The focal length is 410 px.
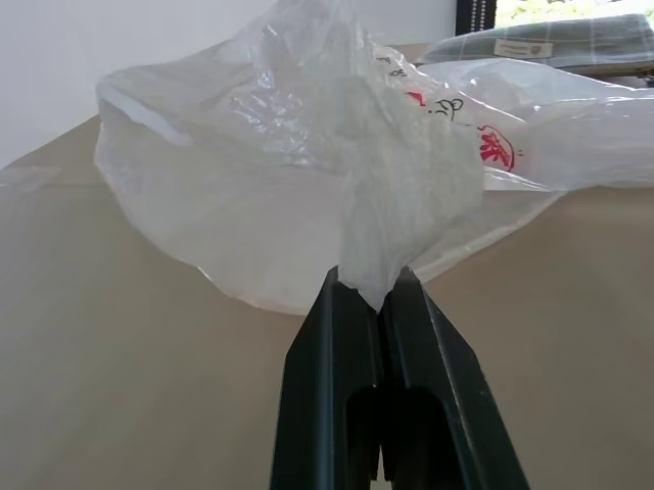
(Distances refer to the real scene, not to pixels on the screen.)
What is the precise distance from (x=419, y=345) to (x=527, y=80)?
0.738 feet

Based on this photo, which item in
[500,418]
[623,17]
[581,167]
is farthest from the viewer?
[623,17]

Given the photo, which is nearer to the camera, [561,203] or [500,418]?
[500,418]

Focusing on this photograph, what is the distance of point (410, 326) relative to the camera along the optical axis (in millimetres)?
67

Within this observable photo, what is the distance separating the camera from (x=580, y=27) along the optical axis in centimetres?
35.1

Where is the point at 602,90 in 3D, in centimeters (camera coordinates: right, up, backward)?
(14.6, 8.3, -21.0)

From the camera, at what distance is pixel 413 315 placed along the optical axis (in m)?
0.068

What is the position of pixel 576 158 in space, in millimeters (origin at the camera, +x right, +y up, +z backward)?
(115, 41, -184)

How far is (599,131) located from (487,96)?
0.063m

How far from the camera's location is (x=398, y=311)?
0.226 feet

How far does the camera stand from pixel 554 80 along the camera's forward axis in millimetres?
228

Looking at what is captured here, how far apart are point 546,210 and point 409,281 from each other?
0.138 metres

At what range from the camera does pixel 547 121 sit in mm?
198

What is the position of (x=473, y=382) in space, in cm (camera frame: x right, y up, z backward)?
(2.2, -2.1, -6.1)

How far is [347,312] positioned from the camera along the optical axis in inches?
2.67

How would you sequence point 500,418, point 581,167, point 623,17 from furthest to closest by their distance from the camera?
point 623,17
point 581,167
point 500,418

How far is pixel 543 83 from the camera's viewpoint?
0.743ft

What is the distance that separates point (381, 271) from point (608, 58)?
13.61 inches

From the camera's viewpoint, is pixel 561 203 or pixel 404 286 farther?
pixel 561 203

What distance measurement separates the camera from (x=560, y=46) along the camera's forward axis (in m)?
0.335

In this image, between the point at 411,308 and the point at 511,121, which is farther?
the point at 511,121

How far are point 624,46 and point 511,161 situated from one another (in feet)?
0.737
